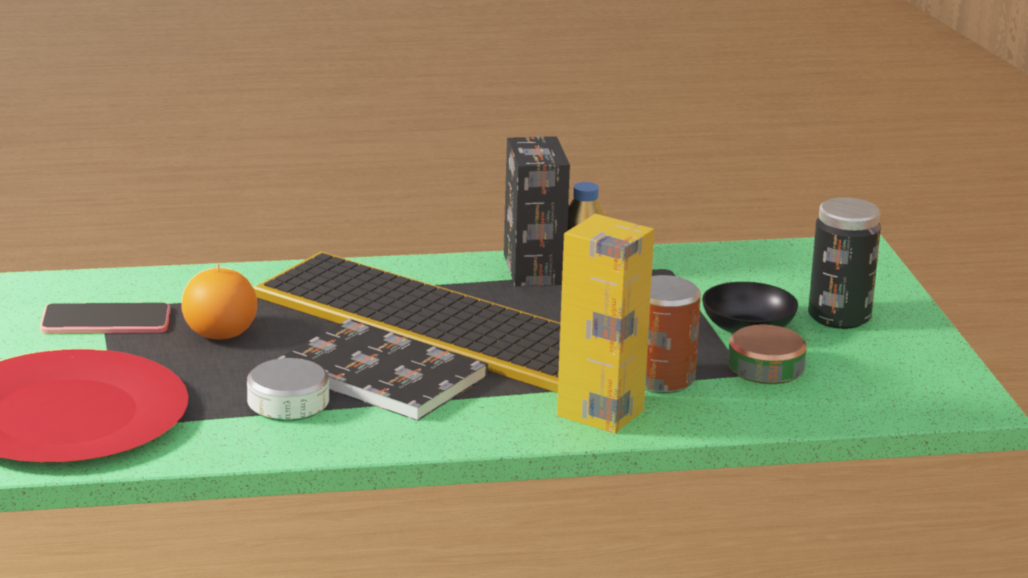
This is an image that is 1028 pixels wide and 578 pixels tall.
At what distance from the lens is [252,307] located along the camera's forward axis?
8.221 feet

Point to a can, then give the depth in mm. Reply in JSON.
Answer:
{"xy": [287, 389], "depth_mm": 2342}

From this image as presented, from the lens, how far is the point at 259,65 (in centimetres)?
564.6

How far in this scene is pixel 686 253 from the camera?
109.52 inches

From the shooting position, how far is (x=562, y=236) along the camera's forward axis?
2.658m

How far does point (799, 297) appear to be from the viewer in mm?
2672

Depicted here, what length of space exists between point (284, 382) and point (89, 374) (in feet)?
0.742

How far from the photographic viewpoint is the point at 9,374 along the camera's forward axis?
2409 mm

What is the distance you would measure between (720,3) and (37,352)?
4.018 m

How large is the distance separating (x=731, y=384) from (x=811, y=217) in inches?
95.82

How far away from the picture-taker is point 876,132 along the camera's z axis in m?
5.333

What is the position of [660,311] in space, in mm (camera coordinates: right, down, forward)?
(155, 24, 2391)

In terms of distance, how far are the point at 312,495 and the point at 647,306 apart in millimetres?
1475

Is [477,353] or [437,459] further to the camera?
[477,353]

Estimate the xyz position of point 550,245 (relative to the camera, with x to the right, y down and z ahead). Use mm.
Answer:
(43, -52, 2660)

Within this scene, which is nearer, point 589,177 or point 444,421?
point 444,421

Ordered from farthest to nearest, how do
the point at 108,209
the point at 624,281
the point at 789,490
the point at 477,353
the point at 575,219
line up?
the point at 108,209, the point at 789,490, the point at 575,219, the point at 477,353, the point at 624,281

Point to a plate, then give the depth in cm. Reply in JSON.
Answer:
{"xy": [83, 404], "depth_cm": 236.7}

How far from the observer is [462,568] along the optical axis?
3.510m
